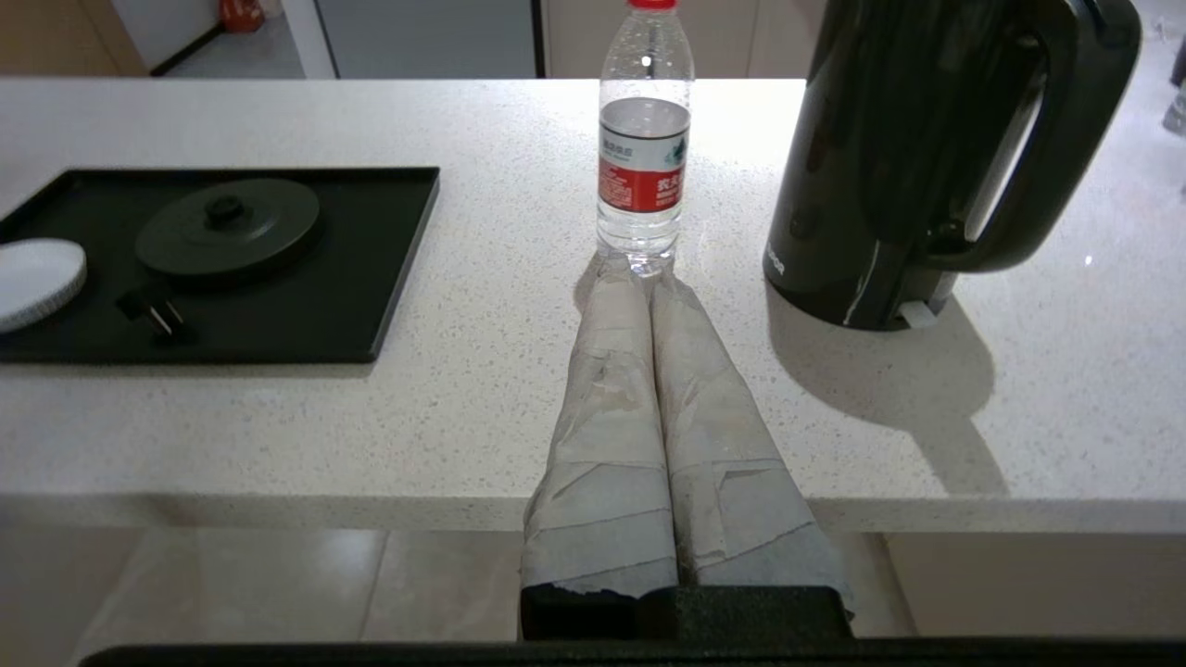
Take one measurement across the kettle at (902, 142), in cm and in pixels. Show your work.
True size ≈ 15.3 cm
Endpoints: (799, 116), (1076, 186)
Apparent size = √((1076 - 799)² + (186 - 116)²) = 286 px
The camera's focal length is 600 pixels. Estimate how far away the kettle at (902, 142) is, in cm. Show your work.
Depth = focal length · true size / apparent size = 600 · 15.3 / 286 = 32.1 cm
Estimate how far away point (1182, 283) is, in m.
0.45
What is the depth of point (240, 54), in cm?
315.5
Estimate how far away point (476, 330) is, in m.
0.41
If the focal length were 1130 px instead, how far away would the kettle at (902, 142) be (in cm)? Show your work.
Depth = focal length · true size / apparent size = 1130 · 15.3 / 286 = 60.5 cm
